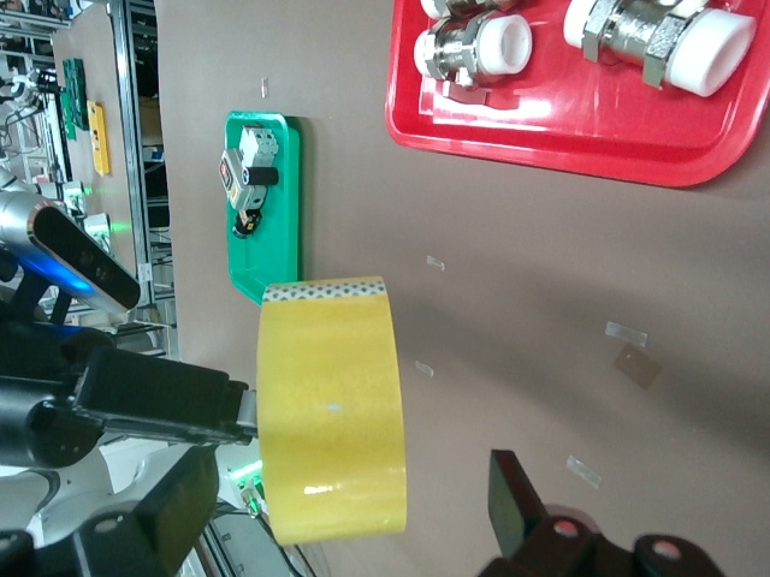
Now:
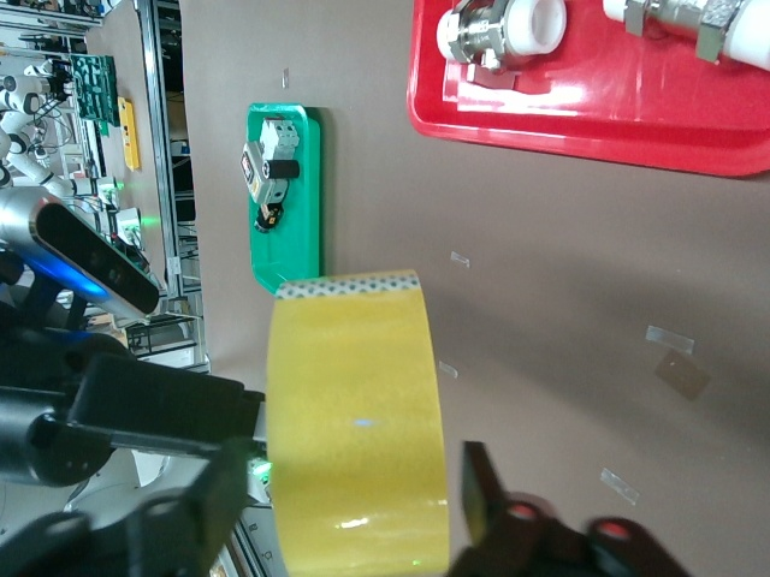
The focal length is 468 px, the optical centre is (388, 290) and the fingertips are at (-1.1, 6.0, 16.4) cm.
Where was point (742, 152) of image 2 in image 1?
[685, 165]
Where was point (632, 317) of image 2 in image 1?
[592, 314]
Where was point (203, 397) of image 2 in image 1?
[193, 385]
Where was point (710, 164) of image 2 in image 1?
[659, 176]
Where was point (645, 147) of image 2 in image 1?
[603, 160]
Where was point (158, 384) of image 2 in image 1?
[153, 373]
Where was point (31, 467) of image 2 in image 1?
[29, 449]
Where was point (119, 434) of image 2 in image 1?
[117, 418]
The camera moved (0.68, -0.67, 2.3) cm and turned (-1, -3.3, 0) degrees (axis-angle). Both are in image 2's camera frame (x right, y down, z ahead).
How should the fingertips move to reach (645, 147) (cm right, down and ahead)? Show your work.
Match in image 1: (603, 160)
Lens distortion: small
Without the rotation = (603, 160) rotated by (1, 3.3, 0) degrees = (638, 147)
Parallax in x = 638 − 645 = -7 px, too small to triangulate
Depth by eye ≈ 29.2 cm
Right of the camera ≈ 16.3 cm
Down from the camera ≈ -9.1 cm
Offset = (right, down, depth) − fingertips = (16.3, -9.1, 29.2) − (-1.1, 6.0, 16.4) = (17.4, -15.1, 12.8) cm
Between the fingers? no
